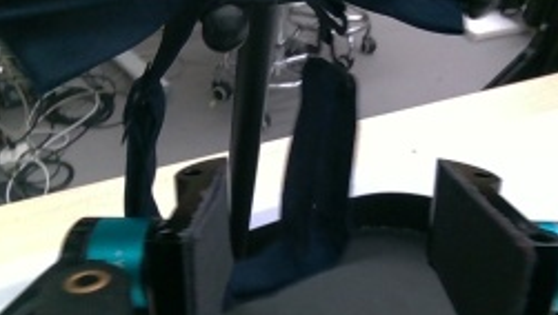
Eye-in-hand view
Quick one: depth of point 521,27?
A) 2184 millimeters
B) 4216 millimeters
A
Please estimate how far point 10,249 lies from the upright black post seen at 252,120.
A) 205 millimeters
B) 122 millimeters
A
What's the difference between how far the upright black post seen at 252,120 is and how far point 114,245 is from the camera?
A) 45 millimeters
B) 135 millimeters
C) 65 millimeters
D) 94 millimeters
D
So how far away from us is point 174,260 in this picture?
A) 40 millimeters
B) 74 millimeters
B
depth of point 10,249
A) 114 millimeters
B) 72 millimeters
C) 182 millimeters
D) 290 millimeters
D
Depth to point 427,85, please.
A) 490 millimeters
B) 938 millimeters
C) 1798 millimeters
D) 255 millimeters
C
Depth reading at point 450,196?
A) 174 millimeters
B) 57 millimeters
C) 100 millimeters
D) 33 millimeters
C
